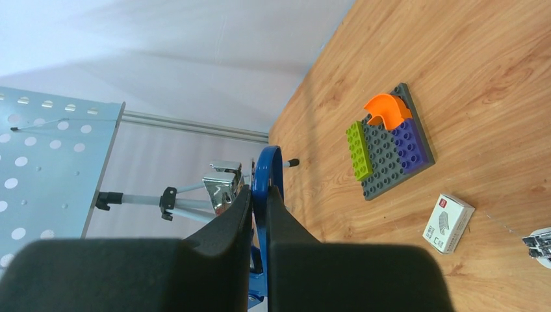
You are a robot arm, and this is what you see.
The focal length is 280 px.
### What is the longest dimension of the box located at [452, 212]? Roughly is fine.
6cm

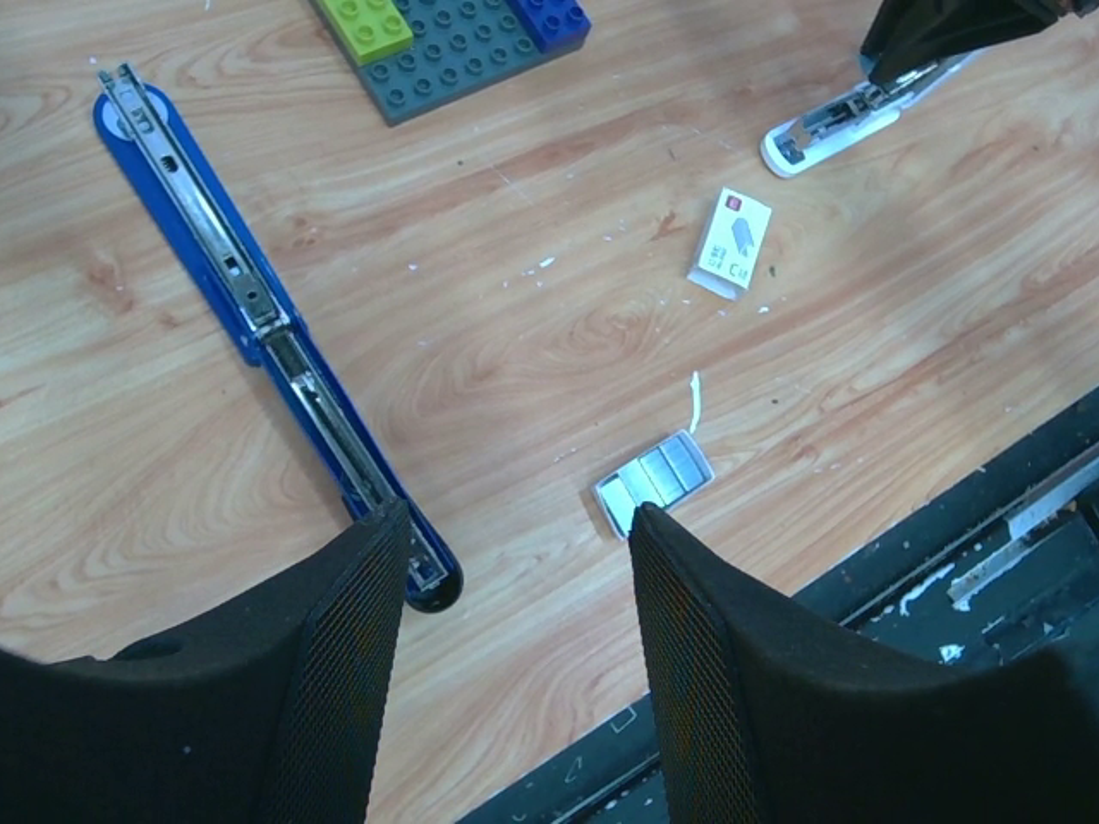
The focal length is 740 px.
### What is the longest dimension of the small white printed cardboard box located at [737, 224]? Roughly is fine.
6cm

